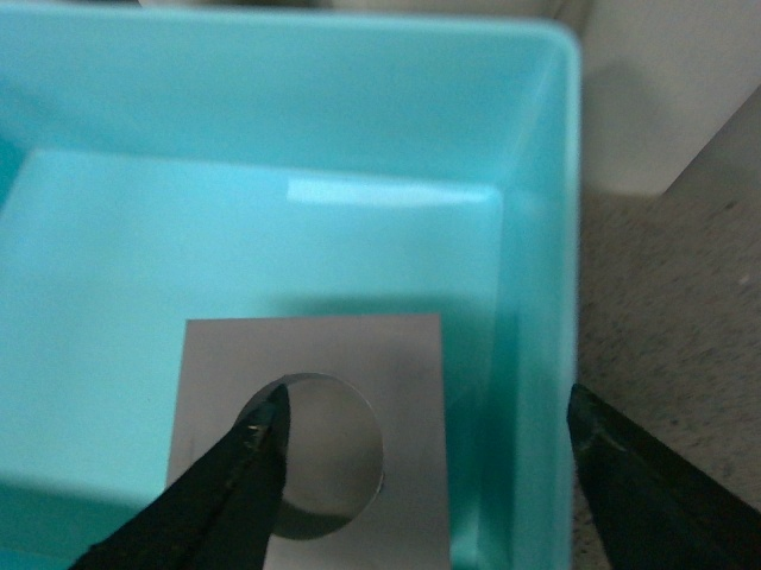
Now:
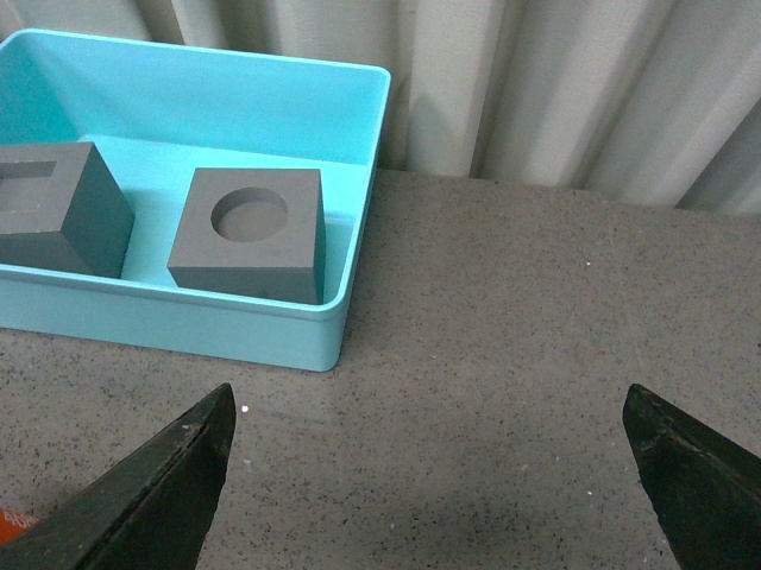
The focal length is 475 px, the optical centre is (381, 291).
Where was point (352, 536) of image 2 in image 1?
out of view
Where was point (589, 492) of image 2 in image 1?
out of view
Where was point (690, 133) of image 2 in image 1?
out of view
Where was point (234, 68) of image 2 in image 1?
[243, 44]
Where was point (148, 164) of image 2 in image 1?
[133, 202]
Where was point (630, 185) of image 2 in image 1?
out of view
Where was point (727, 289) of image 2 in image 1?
out of view
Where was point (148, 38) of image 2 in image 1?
out of view
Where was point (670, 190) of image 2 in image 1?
out of view
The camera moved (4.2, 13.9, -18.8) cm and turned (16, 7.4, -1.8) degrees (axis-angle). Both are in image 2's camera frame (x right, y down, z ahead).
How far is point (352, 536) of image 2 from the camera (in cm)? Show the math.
Same point in image 1: out of view, so can't triangulate
Depth ≈ 27.8 cm
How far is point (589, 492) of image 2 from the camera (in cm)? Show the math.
Same point in image 1: out of view, so can't triangulate
Depth ≈ 29.7 cm
